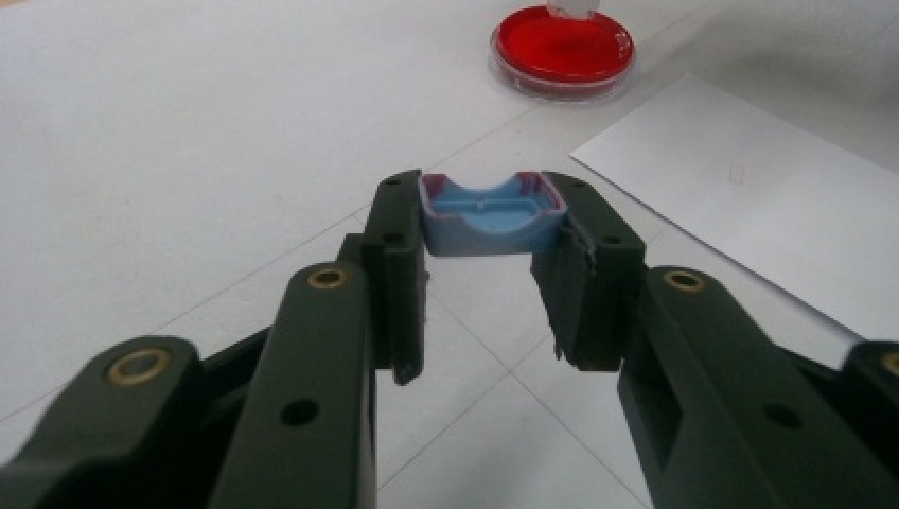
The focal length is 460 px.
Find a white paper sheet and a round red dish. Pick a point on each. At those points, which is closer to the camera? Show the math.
White paper sheet: at (772, 196), depth ≈ 20.5 cm
Round red dish: at (562, 49), depth ≈ 25.3 cm
Depths: 20.5 < 25.3
Closer: white paper sheet
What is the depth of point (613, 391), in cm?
15.1
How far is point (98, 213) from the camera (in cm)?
19.3
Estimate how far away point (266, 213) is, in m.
0.20
